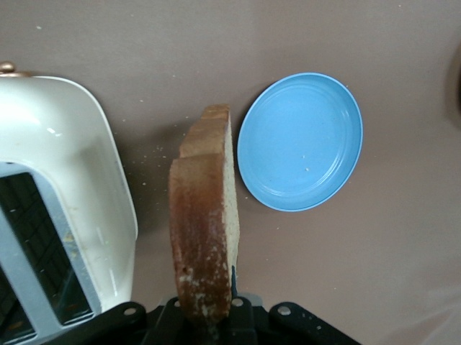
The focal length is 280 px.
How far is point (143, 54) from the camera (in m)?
0.321
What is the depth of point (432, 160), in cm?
51.0
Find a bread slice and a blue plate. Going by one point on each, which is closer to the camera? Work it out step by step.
Bread slice: at (204, 215), depth ≈ 9.6 cm
Blue plate: at (301, 134), depth ≈ 40.9 cm
Depths: 9.6 < 40.9
Answer: bread slice
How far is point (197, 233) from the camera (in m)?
0.095
